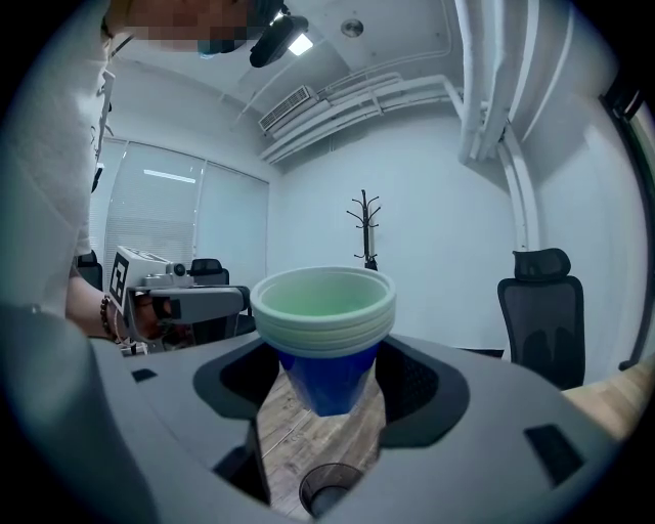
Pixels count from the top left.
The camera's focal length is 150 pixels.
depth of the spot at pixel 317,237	2.24 metres.
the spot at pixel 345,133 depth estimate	2.06 metres.
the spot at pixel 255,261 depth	2.55 metres.
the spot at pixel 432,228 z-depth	1.38 metres.
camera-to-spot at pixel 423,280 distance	1.41 metres.
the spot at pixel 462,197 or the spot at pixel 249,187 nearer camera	The spot at pixel 462,197.
